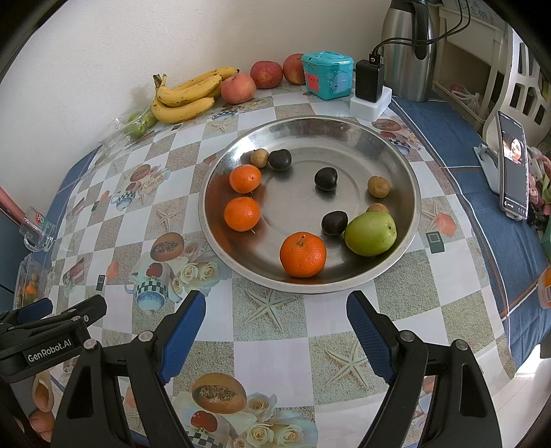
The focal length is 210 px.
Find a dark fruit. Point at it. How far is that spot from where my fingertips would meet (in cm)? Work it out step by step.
Where the fingertips would meet: at (276, 295), depth ≈ 12.9 cm
Dark fruit: at (335, 221), depth ≈ 18.8 cm
Ahead = object depth - fingertip depth = 18.8 - 12.9 = 5.9 cm
Right of the fingertips ≈ 5.5 cm
Down from the fingertips ≈ -5.0 cm
Distance = sqrt(ahead^2 + right^2 + down^2) = sqrt(5.9^2 + 5.5^2 + (-5.0)^2) = 9.5 cm
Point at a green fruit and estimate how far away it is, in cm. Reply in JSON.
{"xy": [370, 234], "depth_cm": 15.6}
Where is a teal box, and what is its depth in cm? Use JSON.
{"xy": [328, 70], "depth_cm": 27.5}
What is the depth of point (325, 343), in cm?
16.0
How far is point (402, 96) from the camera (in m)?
0.321
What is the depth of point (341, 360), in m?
0.150
